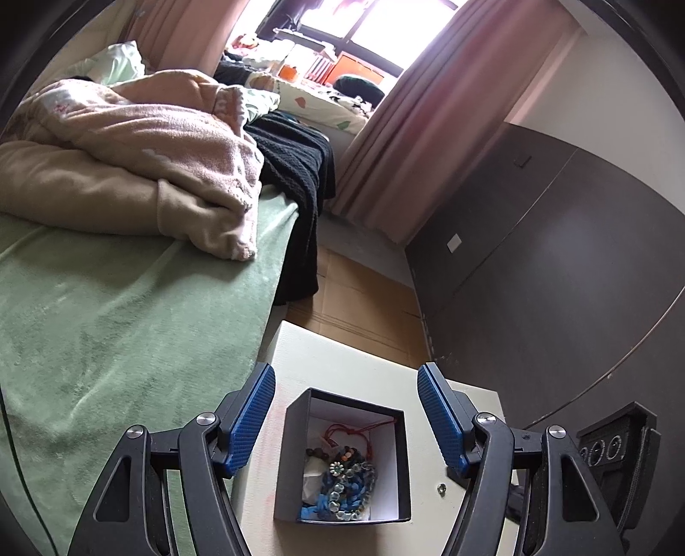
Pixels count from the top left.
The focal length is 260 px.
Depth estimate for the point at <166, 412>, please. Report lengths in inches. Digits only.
6.9

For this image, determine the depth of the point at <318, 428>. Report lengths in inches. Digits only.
9.5

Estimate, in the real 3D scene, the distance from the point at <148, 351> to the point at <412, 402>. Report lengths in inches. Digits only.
12.8

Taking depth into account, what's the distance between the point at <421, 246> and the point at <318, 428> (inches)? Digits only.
60.8

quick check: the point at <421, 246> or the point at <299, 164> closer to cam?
point at <299, 164>

